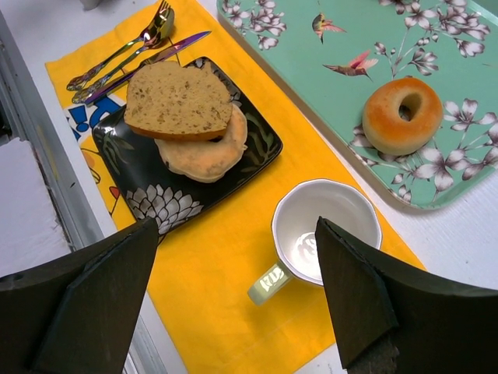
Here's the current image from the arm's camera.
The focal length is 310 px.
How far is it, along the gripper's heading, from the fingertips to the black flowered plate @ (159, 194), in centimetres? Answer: 15.2 centimetres
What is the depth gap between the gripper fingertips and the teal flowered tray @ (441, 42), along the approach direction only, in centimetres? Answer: 33.6 centimetres
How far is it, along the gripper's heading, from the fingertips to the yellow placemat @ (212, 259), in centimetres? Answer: 7.7 centimetres
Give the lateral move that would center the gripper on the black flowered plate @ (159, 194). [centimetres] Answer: left: 10.5 centimetres
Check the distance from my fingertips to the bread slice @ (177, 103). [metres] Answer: 0.223 metres
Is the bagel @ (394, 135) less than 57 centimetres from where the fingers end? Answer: yes
